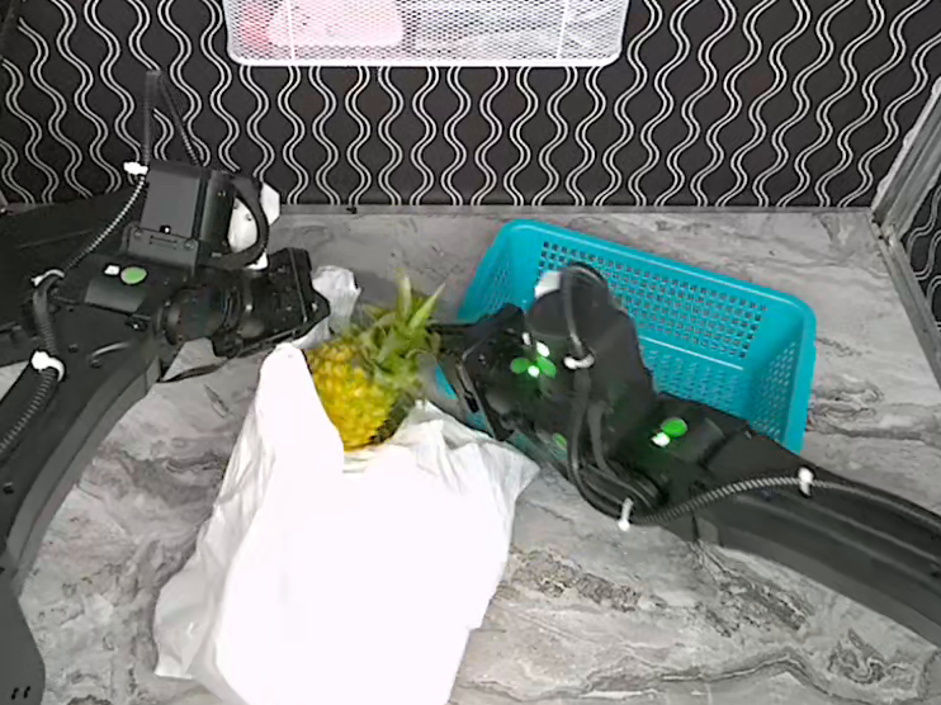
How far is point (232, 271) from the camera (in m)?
0.723
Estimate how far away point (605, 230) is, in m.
1.216
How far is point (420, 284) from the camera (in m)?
1.173
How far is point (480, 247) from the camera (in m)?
1.167
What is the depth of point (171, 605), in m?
0.823
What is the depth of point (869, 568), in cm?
50.2
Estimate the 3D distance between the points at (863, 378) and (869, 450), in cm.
10.2
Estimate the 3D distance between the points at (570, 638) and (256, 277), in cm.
45.7
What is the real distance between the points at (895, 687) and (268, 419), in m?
0.619
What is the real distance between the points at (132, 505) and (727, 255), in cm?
77.1
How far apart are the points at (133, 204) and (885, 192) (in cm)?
101.4
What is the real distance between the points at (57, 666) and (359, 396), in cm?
38.3
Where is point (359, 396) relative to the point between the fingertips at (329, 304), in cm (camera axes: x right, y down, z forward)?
2.8, 7.8, -3.8
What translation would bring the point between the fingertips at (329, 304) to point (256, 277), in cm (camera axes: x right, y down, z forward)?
-4.9, -2.1, -10.9
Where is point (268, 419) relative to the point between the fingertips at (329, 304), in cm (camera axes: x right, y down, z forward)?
-4.4, 9.3, -8.1
